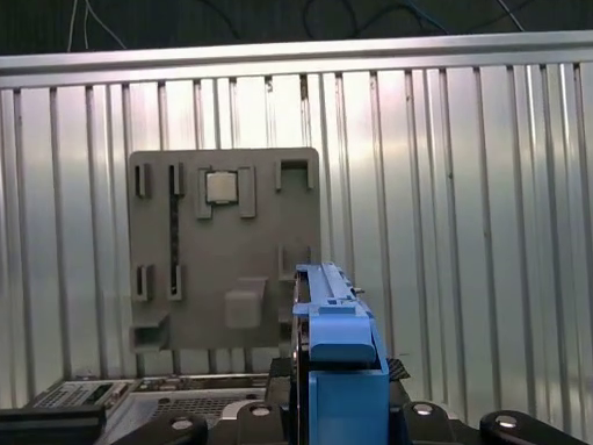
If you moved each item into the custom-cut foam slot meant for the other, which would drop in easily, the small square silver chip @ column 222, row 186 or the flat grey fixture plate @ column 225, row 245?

the small square silver chip

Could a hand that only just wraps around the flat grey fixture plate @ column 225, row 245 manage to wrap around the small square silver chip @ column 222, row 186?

yes

